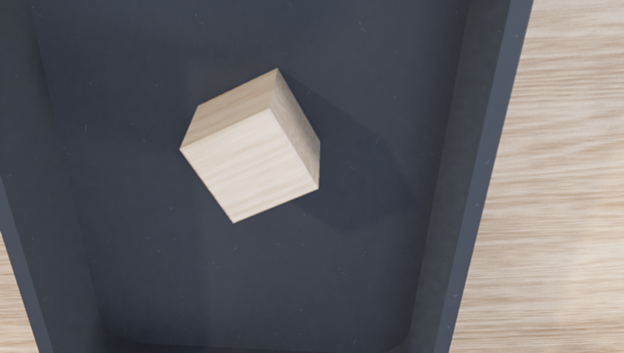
> Check which of the tray @ 288,267 and the block @ 254,147 is farther from the camera.
the tray
> How far is the tray @ 288,267 away from the block @ 254,147? Round it.
0.08 metres
> If I'm looking through this camera, how far away is the point at 456,162? Round it.
0.19 metres
> Depth-wise, which is further back, the point at 265,94 or the point at 222,289?
the point at 222,289
> What's the depth to the point at 559,159? Round it.
0.22 metres
